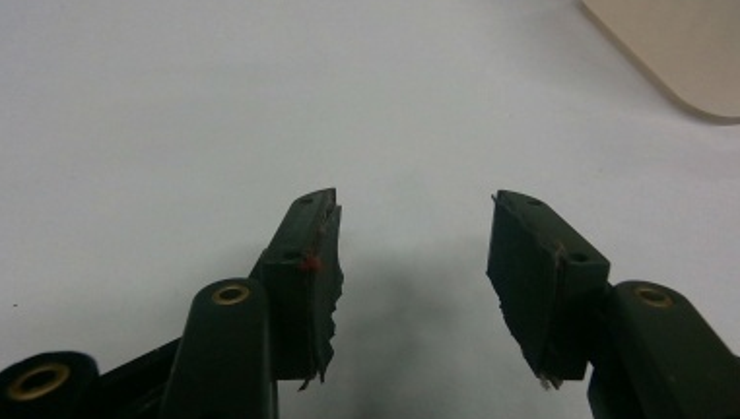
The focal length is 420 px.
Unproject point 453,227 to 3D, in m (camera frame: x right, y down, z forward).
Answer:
(0.029, 0.006, 0.148)

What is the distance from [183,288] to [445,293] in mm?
81

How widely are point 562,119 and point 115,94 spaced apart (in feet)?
0.643

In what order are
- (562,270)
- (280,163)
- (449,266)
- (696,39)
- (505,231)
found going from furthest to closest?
(696,39) → (280,163) → (449,266) → (505,231) → (562,270)

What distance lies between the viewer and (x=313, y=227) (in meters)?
0.083

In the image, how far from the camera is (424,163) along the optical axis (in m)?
0.166

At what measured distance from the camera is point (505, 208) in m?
0.093

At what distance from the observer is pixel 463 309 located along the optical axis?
5.11 inches

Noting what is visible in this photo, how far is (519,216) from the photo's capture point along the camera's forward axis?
8.8 centimetres

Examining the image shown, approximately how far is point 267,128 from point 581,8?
216mm

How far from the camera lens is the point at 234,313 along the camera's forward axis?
2.54 inches

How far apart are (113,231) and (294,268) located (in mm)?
99

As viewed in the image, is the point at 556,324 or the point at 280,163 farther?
the point at 280,163

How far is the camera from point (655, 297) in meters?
0.069

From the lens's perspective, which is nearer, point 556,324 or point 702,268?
point 556,324

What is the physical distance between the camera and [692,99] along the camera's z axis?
20.2cm

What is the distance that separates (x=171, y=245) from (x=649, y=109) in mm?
217

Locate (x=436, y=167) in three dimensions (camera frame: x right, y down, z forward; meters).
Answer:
(0.026, -0.016, 0.165)

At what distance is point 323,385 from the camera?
11.4 cm

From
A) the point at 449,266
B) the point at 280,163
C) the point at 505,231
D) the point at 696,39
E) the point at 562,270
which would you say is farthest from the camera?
the point at 696,39

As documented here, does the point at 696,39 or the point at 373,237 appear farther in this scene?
the point at 696,39

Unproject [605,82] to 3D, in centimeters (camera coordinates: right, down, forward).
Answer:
(12.0, -6.5, 21.2)

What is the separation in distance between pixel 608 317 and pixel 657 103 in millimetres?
183
